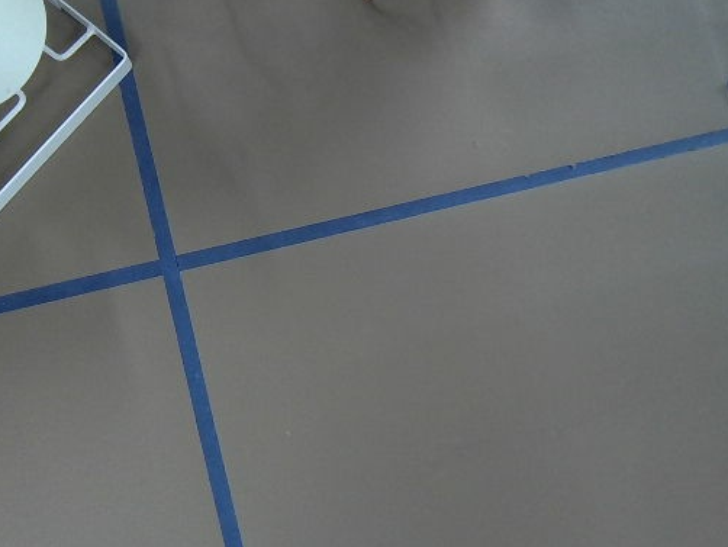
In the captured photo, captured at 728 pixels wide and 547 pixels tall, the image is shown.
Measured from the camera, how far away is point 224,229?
0.418 metres

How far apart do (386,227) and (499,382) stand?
12.2 cm

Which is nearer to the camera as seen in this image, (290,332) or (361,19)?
(290,332)

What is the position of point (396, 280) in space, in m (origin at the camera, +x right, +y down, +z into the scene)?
(0.021, 0.005, 0.426)

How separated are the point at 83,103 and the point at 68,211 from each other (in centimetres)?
6.5

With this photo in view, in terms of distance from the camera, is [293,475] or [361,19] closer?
[293,475]

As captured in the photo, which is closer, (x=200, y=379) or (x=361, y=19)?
(x=200, y=379)

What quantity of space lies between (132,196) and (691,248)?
1.194ft

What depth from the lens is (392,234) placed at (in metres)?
0.428

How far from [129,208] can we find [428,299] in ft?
0.628

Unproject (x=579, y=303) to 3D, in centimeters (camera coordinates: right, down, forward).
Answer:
(14.0, 2.0, 43.6)

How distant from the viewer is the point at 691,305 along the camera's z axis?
444 millimetres

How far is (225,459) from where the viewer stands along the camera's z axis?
0.404 meters

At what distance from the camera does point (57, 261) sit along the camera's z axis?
406 millimetres

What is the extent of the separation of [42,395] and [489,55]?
34.9 cm

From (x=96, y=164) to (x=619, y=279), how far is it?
34.0 centimetres

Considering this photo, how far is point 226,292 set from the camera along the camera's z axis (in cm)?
41.4

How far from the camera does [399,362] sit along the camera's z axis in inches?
16.54

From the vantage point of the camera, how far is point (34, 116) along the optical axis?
411 mm

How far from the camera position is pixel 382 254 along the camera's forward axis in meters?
0.426

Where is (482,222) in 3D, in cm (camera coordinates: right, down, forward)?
(7.7, -3.3, 43.6)
